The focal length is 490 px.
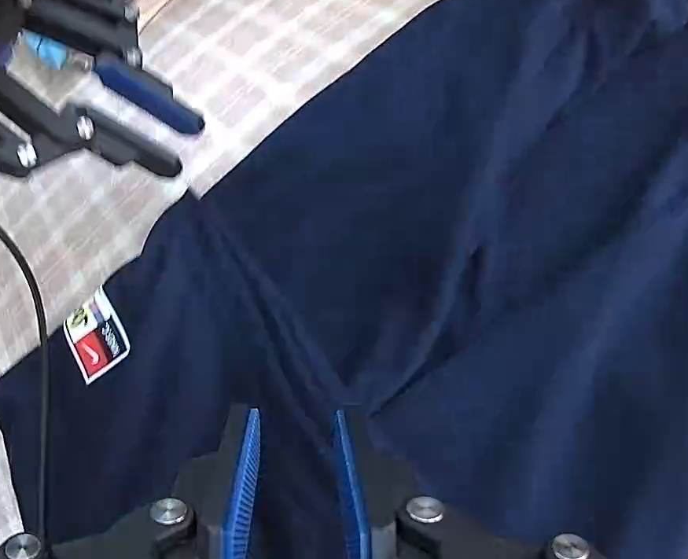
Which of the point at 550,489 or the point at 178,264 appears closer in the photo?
the point at 550,489

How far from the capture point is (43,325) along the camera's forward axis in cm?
22.8

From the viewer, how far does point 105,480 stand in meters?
0.182

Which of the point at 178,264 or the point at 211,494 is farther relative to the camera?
the point at 178,264

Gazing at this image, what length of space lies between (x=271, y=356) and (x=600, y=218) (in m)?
0.141

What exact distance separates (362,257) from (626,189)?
113 mm

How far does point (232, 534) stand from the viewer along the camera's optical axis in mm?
74

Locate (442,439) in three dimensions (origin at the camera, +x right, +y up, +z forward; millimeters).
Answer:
(35, -55, 160)

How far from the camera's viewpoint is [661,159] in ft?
0.548

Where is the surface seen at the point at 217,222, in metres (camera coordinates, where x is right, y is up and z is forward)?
(-0.057, 0.026, 0.212)

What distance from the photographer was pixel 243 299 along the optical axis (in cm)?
19.5

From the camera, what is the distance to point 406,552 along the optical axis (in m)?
0.073

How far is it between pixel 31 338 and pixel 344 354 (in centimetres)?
18.8

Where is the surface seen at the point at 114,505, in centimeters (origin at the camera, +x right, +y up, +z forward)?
(-9.8, -9.9, 17.6)

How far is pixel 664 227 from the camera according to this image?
0.523ft

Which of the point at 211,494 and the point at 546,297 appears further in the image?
the point at 546,297

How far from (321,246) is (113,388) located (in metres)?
0.115

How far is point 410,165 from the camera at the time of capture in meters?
0.195

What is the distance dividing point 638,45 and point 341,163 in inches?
6.45

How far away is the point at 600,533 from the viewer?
0.132 m

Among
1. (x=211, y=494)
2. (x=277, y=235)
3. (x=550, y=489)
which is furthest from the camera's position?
(x=277, y=235)

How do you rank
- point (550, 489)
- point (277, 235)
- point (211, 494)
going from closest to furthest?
point (211, 494) → point (550, 489) → point (277, 235)

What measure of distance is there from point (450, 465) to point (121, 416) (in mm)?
140
